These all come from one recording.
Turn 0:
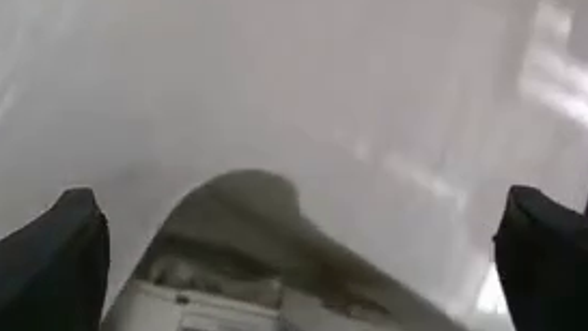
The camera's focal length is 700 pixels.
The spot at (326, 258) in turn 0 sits ten inches from the camera.
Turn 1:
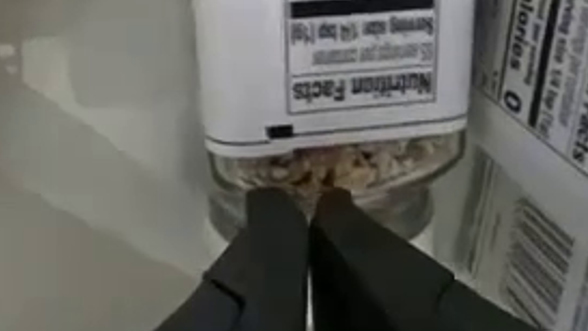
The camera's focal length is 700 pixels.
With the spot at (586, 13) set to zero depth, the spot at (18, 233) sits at three inches.
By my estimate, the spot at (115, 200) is six inches from the camera.
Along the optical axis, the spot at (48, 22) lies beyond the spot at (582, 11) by two inches.
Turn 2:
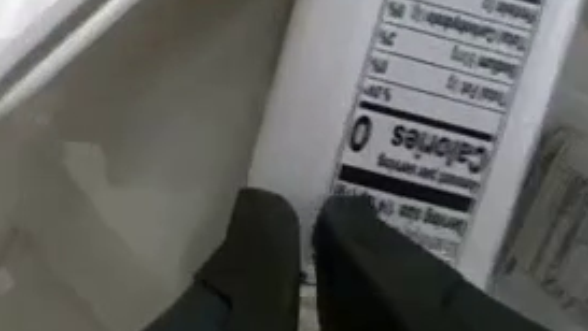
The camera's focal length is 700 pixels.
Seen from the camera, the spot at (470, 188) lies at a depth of four inches.
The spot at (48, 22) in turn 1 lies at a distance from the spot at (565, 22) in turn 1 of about four inches.
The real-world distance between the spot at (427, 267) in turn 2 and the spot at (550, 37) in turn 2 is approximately two inches.
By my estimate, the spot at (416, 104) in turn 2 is four inches from the camera.
